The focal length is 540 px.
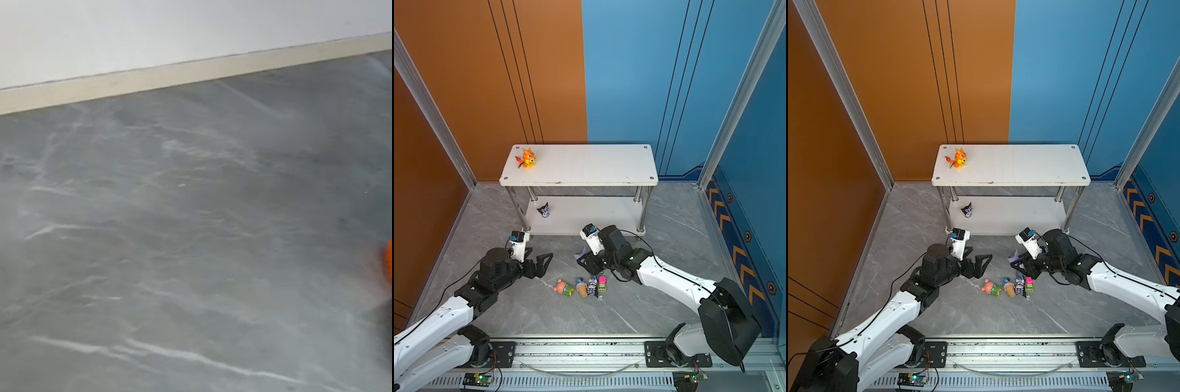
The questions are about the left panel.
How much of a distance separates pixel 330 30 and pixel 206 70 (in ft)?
0.272

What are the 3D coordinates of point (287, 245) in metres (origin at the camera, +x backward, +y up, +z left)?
(-0.297, -0.022, -0.048)

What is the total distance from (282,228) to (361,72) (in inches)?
5.95

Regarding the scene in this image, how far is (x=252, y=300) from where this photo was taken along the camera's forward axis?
276 mm

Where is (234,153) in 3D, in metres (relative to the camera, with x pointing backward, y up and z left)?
(-0.313, 0.025, -0.022)

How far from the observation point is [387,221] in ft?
1.083

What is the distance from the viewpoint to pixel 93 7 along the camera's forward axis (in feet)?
0.780

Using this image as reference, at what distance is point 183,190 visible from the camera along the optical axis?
289 millimetres

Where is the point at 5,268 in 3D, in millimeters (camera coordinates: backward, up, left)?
(-240, -28, 84)

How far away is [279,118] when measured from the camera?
338mm

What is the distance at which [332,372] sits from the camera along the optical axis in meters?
0.274

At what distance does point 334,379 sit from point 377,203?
0.107 metres

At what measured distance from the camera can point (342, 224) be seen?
318mm

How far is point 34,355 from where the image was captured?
0.230m

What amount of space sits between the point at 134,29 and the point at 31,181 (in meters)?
0.086

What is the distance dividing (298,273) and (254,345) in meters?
0.047

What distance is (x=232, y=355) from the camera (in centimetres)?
26.0
